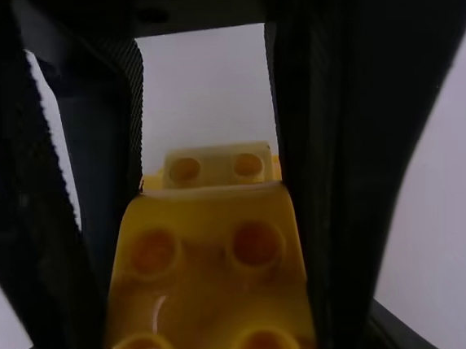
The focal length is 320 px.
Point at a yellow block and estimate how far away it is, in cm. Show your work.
Position in the image: (204, 300)
Edge pixels: (112, 277), (305, 277)
Size in the image = 305 - 112 = 193 px
Physical size ≈ 3.5 cm
Distance from the camera = focal length · physical size / size in the image = 320 · 3.5 / 193 = 5.8 cm
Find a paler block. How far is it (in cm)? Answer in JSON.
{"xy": [216, 164], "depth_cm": 8.4}
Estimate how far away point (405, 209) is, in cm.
12.3
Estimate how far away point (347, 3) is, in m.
0.03
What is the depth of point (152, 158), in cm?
15.0
